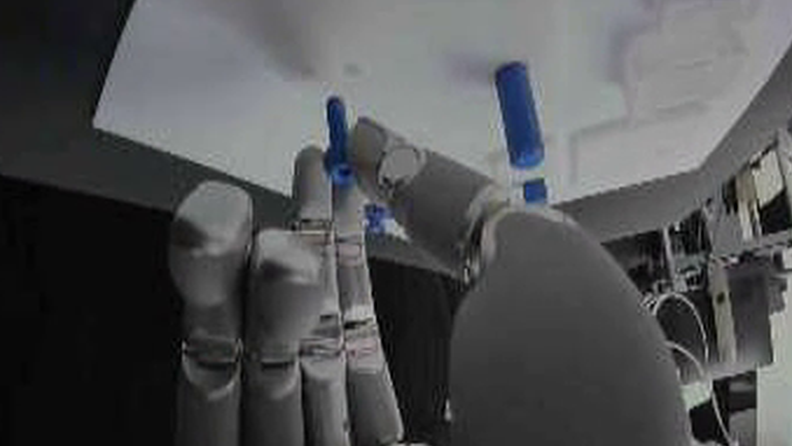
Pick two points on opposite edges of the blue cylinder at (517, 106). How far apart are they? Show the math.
Physical span ≈ 4.2 cm
Edge pixels: (509, 63), (529, 166)
Apparent span = √((529 − 509)² + (166 − 63)²) = 105 px
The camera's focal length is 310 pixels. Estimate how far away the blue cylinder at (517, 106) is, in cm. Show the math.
Depth = focal length × physical span ÷ apparent span = 310 × 4.2 ÷ 105 = 12.4 cm
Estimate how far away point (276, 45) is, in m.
0.11
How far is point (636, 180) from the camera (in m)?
0.31
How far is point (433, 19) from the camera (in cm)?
11.1
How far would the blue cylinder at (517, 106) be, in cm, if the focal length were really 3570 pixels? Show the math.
Depth = focal length × physical span ÷ apparent span = 3570 × 4.2 ÷ 105 = 142.8 cm
